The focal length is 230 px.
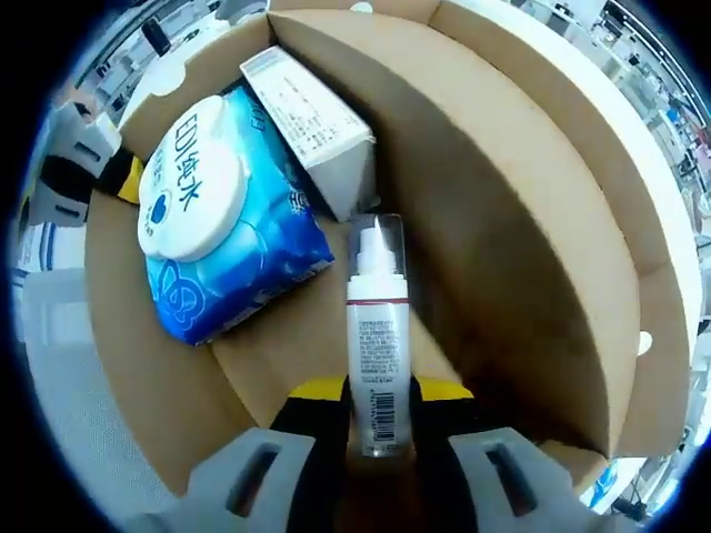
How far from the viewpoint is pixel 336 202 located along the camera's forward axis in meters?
0.103

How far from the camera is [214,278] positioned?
0.258 feet

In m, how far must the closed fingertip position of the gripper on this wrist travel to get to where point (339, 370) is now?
0.031

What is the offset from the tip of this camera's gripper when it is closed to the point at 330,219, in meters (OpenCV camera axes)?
(-0.036, -0.085, 0.001)

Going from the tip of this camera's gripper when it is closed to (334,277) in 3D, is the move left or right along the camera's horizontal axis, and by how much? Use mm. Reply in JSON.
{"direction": "left", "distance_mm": 32}

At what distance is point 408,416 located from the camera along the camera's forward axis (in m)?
0.090

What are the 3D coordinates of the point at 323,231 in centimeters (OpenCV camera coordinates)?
(-2.8, -2.2, 12.8)

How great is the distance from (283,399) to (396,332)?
82mm

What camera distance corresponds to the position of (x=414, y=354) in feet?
0.395

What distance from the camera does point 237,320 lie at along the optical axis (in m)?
0.107

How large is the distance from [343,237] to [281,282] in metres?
0.045

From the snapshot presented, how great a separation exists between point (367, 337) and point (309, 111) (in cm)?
9.4

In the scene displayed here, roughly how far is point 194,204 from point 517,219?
108mm

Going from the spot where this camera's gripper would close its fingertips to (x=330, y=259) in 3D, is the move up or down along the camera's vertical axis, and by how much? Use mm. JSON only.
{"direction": "up", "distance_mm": 61}

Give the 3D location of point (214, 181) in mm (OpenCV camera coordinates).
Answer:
(-62, -35, 72)

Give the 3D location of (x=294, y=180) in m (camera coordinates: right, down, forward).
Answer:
(-0.040, -0.046, 0.107)

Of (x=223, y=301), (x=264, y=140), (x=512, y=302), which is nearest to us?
(x=512, y=302)

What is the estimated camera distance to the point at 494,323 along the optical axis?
3.19 inches

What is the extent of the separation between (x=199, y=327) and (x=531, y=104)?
22.1cm

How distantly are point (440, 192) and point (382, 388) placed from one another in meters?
0.080

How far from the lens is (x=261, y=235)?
7.9 centimetres

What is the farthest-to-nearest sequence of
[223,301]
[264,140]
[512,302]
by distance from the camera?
[264,140] > [223,301] > [512,302]

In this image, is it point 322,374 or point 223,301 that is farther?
point 322,374

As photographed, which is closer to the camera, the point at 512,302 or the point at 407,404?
the point at 512,302

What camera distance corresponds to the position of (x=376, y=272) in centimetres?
10.2

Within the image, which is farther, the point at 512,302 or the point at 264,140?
the point at 264,140

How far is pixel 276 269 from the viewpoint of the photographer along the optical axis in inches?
3.46
